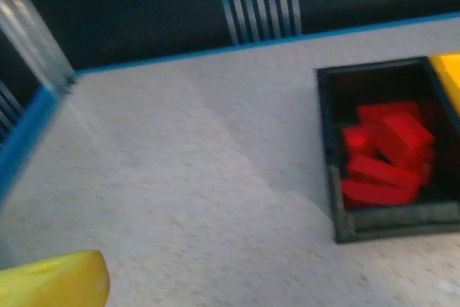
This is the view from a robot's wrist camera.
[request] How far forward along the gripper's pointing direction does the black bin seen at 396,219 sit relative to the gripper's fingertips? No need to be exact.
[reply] 7 inches.
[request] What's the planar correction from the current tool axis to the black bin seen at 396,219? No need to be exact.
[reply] 3 inches right, 5 inches down.
